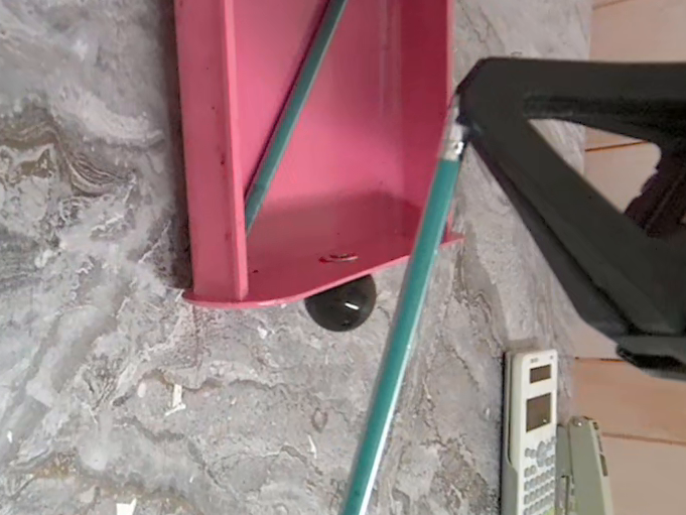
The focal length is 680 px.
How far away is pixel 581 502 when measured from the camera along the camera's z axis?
0.612 metres

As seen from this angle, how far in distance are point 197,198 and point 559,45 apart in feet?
1.596

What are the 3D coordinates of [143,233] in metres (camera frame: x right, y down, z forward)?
(-0.072, -0.009, 0.241)

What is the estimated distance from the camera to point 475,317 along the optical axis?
0.509 metres

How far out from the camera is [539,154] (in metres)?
0.203

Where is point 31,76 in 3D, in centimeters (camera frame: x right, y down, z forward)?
(-9.7, -5.5, 20.0)

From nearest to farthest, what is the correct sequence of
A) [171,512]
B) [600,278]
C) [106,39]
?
[600,278] < [106,39] < [171,512]

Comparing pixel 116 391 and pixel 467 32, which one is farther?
pixel 467 32

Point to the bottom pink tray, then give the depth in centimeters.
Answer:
(215, 68), 22.8 centimeters

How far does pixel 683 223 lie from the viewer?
7.76 inches

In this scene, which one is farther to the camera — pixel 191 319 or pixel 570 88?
pixel 191 319

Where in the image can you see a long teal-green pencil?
(383, 412)

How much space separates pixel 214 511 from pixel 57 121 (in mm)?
160

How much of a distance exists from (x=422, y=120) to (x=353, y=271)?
11.2 centimetres

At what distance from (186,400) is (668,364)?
150mm

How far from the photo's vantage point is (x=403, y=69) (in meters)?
0.362

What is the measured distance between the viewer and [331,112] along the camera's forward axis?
1.056ft

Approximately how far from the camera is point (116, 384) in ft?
0.747

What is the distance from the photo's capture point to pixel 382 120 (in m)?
0.356
